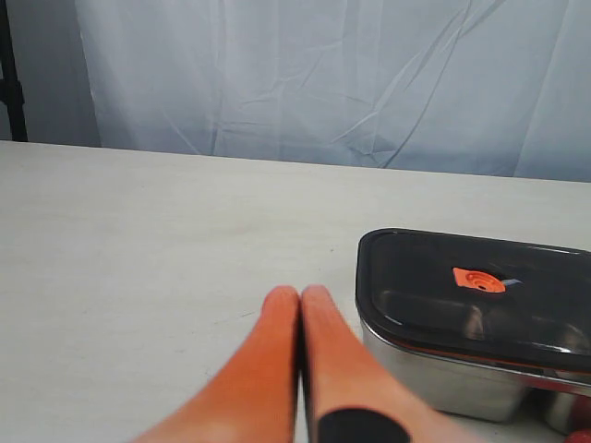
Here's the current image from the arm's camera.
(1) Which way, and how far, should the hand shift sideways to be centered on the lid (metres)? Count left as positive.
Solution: -0.122
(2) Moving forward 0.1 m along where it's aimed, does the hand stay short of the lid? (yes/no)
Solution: Yes
